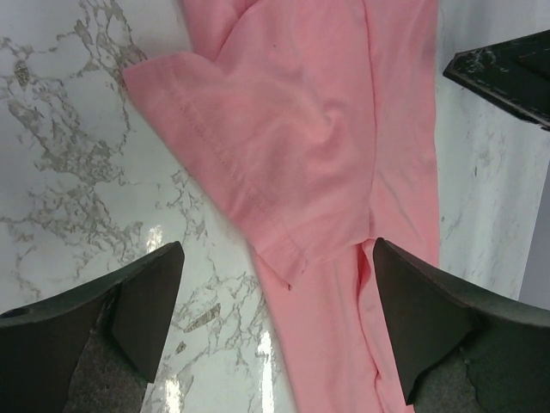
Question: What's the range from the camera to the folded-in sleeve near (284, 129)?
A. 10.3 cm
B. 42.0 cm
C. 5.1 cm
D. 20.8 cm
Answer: D. 20.8 cm

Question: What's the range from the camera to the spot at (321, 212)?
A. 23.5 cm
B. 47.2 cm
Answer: A. 23.5 cm

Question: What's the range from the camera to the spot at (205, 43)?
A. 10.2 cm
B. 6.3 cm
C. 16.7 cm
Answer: C. 16.7 cm

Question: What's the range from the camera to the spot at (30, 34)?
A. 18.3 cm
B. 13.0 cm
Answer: B. 13.0 cm

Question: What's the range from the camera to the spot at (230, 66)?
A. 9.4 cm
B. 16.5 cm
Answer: B. 16.5 cm

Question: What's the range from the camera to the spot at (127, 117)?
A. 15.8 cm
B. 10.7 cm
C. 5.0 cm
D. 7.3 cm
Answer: A. 15.8 cm

